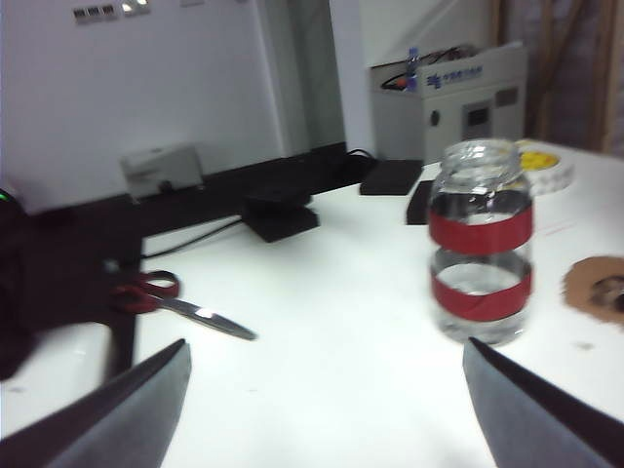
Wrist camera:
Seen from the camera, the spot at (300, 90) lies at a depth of three hundred sixty-five centimetres.
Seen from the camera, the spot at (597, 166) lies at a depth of fifty-seven centimetres.
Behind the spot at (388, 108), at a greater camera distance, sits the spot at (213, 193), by one hundred thirty-eight centimetres.
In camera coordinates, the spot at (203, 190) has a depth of three hundred thirty-four centimetres.
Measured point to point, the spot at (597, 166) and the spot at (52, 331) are sixty-three centimetres apart.
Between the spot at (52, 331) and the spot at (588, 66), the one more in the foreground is the spot at (52, 331).
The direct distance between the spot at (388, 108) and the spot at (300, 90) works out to one hundred ninety-six centimetres.
